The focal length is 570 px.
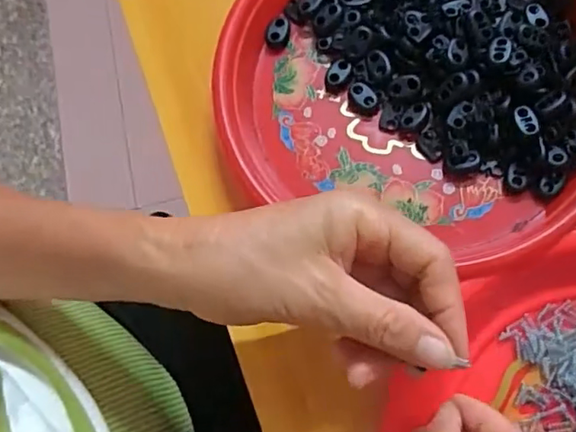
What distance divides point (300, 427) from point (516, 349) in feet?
0.406

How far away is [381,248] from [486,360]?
0.111m

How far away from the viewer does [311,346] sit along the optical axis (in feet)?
1.051

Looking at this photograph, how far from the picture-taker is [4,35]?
3.308 feet

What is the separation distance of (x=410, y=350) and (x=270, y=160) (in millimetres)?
161

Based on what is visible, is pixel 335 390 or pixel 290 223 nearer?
pixel 290 223

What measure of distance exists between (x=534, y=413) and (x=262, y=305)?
0.534ft

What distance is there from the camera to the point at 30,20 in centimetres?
100.4

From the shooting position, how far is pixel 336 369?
317 mm

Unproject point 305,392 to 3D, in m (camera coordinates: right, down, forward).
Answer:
(0.011, 0.096, 0.317)

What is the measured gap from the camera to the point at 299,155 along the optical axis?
1.136 feet

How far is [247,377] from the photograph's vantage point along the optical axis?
32.0 centimetres

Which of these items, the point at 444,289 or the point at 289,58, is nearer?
the point at 444,289

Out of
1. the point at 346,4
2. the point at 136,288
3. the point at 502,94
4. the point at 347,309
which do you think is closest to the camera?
the point at 347,309

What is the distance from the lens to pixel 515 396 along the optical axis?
0.292m

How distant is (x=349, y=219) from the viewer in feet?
0.780

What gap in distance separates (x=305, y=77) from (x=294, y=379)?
182 mm

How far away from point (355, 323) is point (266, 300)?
37 mm

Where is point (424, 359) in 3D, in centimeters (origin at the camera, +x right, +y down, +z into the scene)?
(5.6, 5.8, 22.9)

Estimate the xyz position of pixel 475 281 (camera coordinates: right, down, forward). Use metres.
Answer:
(0.098, 0.034, 0.289)

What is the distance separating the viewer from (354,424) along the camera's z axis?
12.17 inches

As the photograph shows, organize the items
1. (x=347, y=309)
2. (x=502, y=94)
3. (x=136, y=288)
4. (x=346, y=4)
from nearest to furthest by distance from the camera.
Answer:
(x=347, y=309) → (x=136, y=288) → (x=502, y=94) → (x=346, y=4)
